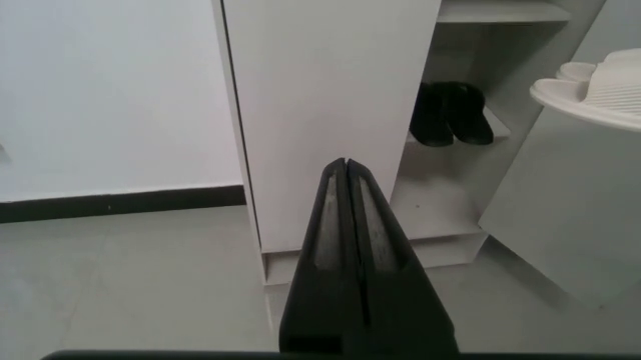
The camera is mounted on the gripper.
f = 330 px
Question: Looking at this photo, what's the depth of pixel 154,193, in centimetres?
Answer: 90.5 centimetres

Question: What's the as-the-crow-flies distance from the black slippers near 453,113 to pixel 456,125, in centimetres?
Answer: 3.6 centimetres

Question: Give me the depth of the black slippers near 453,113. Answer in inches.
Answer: 26.5 inches

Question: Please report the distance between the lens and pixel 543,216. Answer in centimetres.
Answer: 62.2 centimetres

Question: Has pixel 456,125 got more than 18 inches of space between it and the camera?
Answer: Yes

